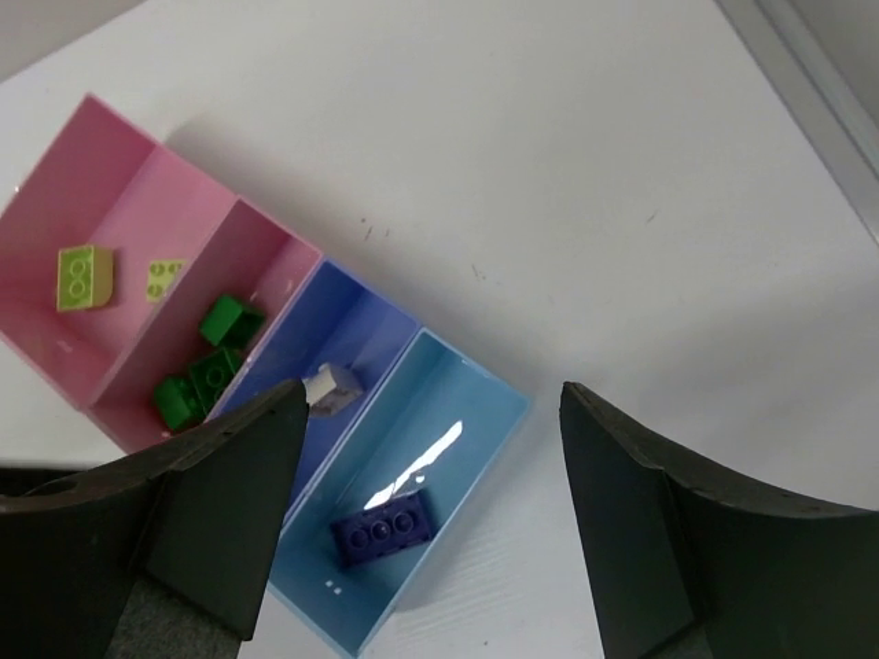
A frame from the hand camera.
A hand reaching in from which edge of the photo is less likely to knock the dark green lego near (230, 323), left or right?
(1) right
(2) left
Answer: (1)
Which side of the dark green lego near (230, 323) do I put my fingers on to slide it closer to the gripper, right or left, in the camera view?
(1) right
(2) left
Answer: (2)
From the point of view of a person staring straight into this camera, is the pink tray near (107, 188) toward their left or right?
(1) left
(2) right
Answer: (2)
